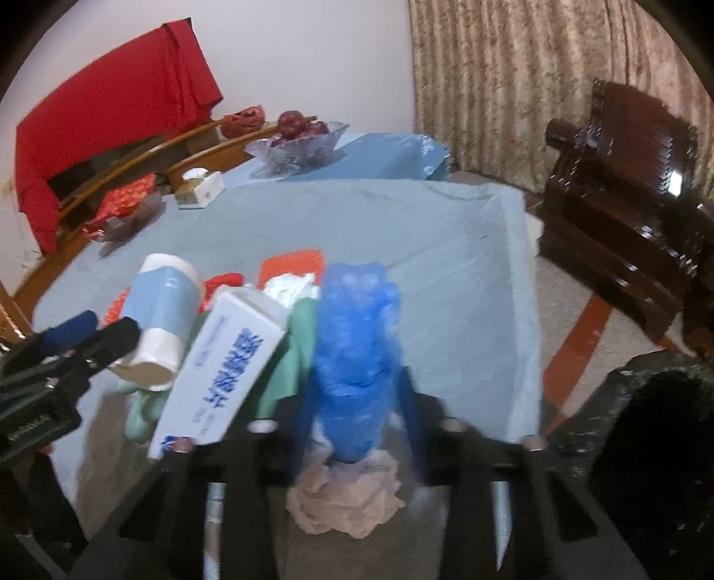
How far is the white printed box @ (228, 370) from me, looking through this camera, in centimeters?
11.0 centimeters
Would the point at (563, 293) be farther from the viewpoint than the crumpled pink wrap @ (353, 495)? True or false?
true
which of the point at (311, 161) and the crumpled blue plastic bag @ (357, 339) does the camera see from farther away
the point at (311, 161)
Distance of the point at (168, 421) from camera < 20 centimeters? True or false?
true
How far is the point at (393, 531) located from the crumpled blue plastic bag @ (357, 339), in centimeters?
10.9 centimeters
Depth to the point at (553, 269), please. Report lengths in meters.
0.986 meters
